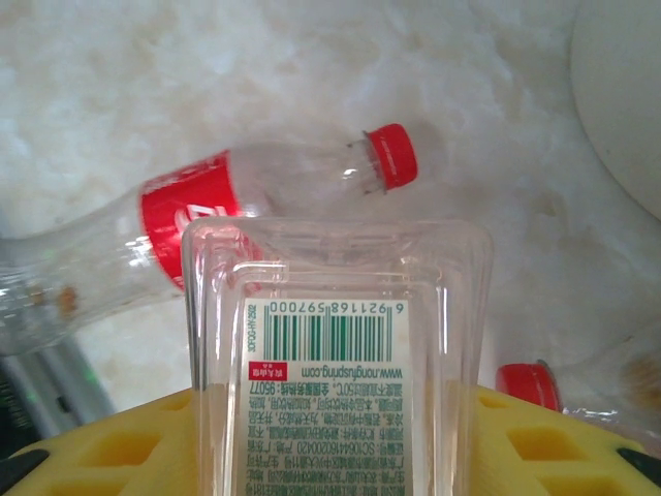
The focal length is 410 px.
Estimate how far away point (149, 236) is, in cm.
17.9
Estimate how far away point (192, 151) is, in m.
0.251
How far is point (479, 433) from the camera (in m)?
0.069
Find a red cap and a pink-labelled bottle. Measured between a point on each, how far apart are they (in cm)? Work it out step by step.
Red cap: at (390, 142), depth ≈ 18.8 cm
Pink-labelled bottle: at (111, 260), depth ≈ 19.8 cm
Difference across the image ≈ 14.6 cm
Depth difference = 19.8 − 18.8 = 1.0 cm
Straight-line distance = √(difference across the image² + depth difference²) = √(14.6² + 1.0²) = 14.6 cm
